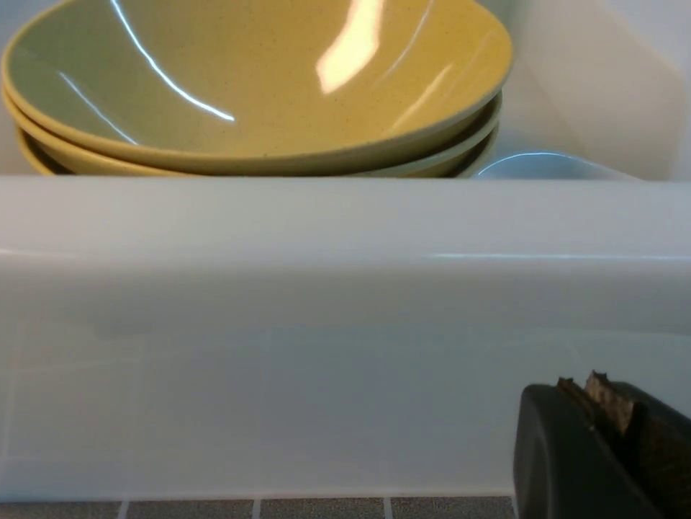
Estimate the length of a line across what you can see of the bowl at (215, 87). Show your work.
Physical span ≈ 19.4 cm
Edge pixels: (5, 87), (500, 87)
Apparent span = 500 − 5 = 495 px
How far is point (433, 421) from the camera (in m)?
0.20
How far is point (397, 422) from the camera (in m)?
0.20
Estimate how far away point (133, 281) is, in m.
0.14
